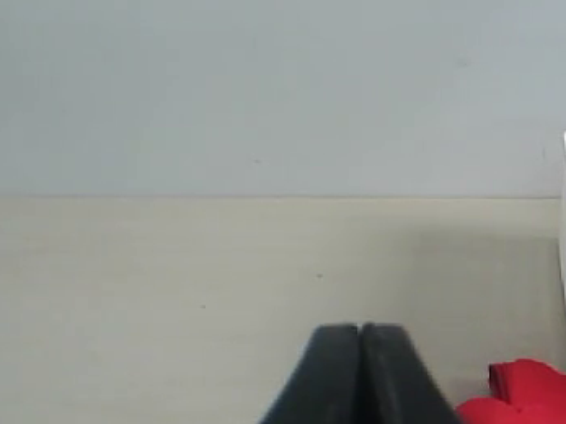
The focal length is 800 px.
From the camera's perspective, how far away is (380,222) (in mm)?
697

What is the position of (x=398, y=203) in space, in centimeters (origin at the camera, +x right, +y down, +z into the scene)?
(10.6, -0.8, 72.9)

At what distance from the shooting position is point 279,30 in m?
0.67

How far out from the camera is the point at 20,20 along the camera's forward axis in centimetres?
68.1

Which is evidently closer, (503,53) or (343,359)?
(343,359)

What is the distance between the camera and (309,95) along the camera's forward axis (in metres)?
0.69

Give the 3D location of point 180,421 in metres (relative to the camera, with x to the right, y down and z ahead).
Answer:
(-0.058, 0.120, 0.480)

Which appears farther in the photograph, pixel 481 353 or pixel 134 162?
pixel 134 162

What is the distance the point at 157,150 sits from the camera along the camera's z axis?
0.73 m

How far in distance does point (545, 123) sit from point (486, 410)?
1.078 ft

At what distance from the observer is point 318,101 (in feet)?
2.28

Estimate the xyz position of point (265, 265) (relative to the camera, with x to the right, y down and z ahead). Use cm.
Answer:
(-1.4, 4.1, 63.7)

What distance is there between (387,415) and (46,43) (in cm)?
65.5

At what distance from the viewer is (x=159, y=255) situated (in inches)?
25.84

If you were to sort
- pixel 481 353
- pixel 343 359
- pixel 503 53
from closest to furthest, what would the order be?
pixel 343 359 → pixel 481 353 → pixel 503 53

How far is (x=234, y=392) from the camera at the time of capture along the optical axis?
0.50 m

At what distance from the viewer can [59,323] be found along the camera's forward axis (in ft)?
1.89

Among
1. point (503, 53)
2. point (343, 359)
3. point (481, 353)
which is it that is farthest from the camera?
point (503, 53)

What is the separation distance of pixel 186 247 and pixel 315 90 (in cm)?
17.2

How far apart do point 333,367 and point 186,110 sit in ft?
2.05

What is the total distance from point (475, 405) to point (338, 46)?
1.100 ft

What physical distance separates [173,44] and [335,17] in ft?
0.45

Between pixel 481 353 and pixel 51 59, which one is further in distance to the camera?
pixel 51 59
